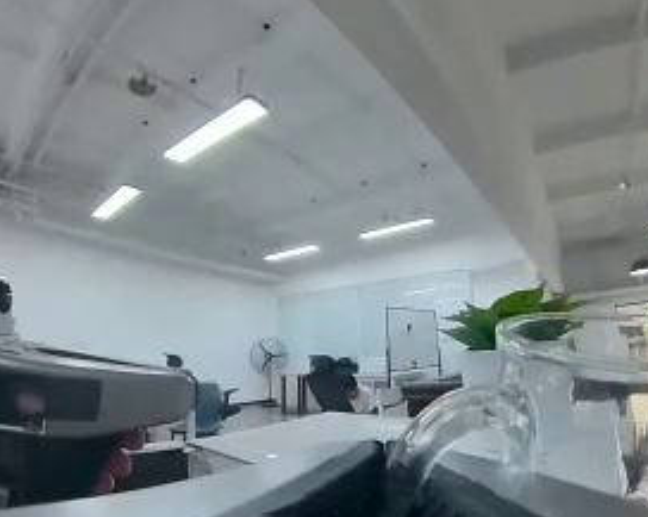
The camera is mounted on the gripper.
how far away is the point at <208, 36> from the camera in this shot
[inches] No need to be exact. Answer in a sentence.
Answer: In camera coordinates, the point at <208, 36> has a depth of 118 inches.
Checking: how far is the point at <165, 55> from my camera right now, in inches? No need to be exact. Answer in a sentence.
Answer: The point at <165, 55> appears at a camera distance of 125 inches.
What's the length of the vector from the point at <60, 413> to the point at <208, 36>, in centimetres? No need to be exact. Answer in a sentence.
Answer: A string stretched from the point at <60, 413> to the point at <208, 36> would measure 366 centimetres.
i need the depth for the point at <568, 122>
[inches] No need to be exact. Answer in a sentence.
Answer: The camera sees the point at <568, 122> at a depth of 148 inches.
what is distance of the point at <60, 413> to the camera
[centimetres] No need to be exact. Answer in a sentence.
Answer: The point at <60, 413> sits 13 centimetres from the camera.
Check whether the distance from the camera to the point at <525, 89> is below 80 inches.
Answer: No
